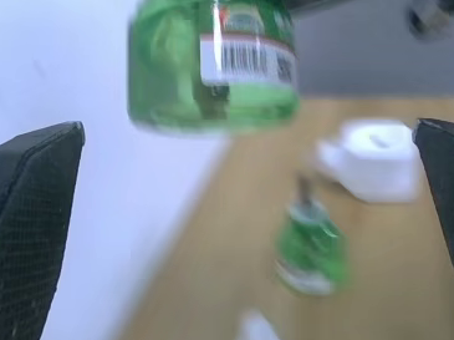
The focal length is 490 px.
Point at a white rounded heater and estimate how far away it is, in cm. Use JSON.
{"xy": [370, 160], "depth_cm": 38.3}
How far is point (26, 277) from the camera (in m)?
0.072
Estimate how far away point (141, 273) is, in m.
0.339
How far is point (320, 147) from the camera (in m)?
0.469
